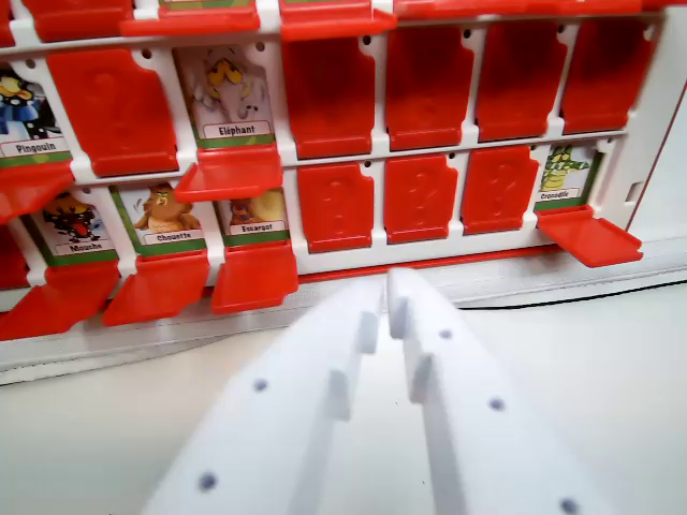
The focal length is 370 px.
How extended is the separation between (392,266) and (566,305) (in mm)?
93

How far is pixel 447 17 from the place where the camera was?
109mm

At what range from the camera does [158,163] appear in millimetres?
118

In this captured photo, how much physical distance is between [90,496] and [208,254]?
10.6cm

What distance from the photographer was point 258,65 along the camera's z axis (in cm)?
11.4

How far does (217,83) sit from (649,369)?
22.3 centimetres

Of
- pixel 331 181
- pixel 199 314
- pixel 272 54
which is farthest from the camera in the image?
pixel 199 314

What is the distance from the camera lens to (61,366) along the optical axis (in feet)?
0.50

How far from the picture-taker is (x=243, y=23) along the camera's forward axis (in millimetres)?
80

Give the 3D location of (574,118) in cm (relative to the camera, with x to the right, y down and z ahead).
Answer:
(8.2, -4.5, 13.3)

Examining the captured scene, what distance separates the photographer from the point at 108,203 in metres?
0.13

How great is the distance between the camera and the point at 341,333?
78 mm

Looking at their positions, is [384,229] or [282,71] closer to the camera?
[282,71]

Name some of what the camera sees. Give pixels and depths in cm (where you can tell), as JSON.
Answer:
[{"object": "white tabletop", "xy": [601, 398], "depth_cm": 17.1}, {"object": "thin black cable", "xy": [601, 295]}, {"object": "white game board", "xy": [377, 136], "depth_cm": 12.7}]

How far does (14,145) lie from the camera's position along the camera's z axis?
0.12m

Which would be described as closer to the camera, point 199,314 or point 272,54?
point 272,54

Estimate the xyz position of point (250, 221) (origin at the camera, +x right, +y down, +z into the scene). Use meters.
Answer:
(-0.037, -0.009, 0.144)

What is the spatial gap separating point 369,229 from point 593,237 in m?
0.09
